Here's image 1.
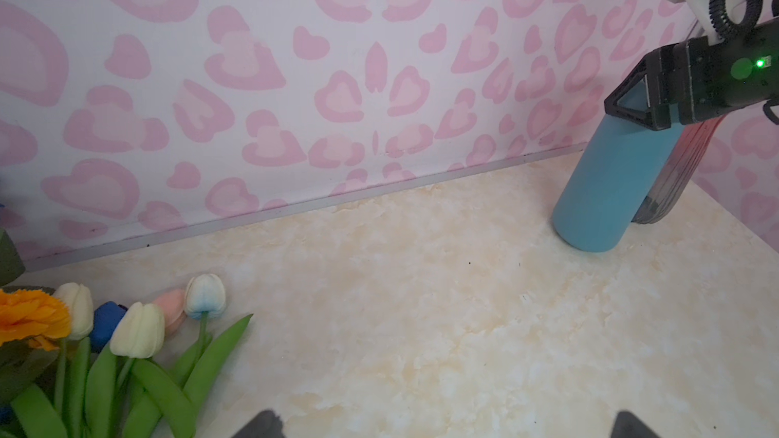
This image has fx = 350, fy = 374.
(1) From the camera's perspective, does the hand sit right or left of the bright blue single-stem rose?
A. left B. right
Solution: B. right
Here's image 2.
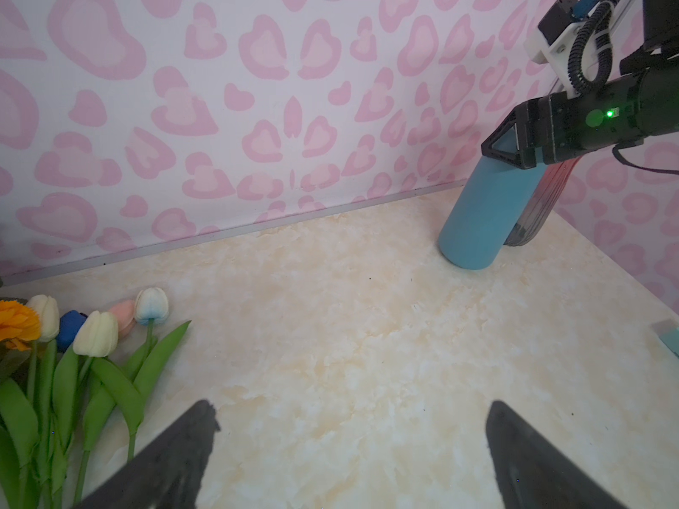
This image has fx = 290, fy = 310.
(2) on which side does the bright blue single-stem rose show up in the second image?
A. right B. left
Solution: B. left
